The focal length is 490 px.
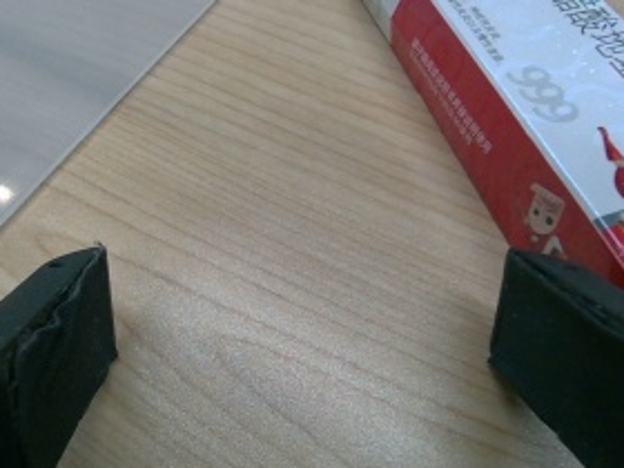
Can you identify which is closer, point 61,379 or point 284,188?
point 61,379

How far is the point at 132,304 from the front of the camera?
103 millimetres

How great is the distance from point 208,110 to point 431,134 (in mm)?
61

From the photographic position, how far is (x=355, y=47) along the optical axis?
0.15 m

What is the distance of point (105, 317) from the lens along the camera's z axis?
83 mm

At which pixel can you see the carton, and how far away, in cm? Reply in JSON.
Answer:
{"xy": [591, 119], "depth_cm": 10.7}

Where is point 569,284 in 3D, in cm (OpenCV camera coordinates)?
(3.8, 0.8, 7.6)

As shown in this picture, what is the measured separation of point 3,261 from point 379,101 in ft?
0.35

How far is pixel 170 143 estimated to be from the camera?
0.13m

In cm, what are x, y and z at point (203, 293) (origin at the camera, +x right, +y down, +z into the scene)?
(-2.4, 1.3, 10.6)

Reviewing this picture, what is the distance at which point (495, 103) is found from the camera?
113mm

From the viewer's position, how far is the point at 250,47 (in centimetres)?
14.6

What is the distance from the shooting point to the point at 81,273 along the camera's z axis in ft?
0.24

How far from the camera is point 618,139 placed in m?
0.10

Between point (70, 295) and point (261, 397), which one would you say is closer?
point (70, 295)

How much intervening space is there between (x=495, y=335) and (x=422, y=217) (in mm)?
33

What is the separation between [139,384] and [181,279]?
0.02m

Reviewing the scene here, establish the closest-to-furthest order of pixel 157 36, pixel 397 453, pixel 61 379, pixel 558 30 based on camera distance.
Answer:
pixel 61 379
pixel 397 453
pixel 558 30
pixel 157 36
